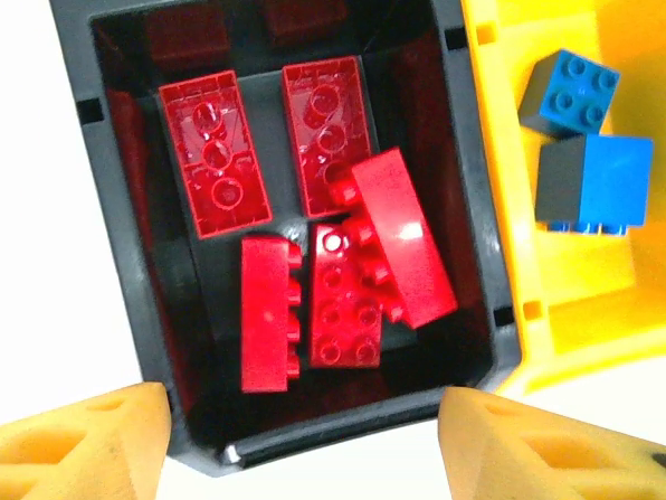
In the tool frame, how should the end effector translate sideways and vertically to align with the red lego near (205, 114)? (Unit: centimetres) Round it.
4 centimetres left, 4 centimetres up
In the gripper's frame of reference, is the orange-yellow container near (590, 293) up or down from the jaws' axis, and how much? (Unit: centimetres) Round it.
5 centimetres down
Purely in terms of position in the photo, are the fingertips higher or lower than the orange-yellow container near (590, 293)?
Lower
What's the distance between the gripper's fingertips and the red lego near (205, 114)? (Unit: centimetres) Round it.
13 centimetres
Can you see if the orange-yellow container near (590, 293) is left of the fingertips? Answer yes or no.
No
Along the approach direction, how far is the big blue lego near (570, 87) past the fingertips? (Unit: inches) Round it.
6 inches
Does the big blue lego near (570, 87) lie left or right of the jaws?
Right
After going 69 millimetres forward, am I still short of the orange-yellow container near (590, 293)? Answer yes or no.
Yes
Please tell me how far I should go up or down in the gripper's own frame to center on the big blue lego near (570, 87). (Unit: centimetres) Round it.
5 centimetres up
